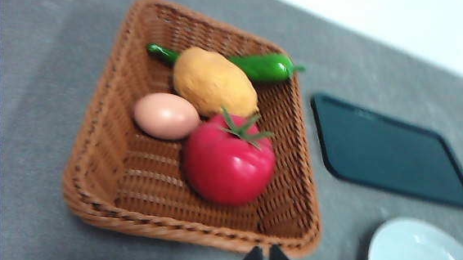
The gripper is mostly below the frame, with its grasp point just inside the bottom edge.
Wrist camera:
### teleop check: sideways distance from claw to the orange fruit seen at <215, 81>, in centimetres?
Left: 5.1 centimetres.

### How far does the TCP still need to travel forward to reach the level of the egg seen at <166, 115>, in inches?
Roughly 9.0 inches.

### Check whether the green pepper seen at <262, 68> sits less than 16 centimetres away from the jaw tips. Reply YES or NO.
NO.

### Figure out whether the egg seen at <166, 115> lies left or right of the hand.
Left.

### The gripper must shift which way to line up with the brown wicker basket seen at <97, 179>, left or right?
Left.

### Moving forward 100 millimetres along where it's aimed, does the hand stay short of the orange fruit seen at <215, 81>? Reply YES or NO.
YES.

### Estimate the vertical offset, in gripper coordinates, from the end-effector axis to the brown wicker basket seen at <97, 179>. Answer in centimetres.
Down: 3.5 centimetres.

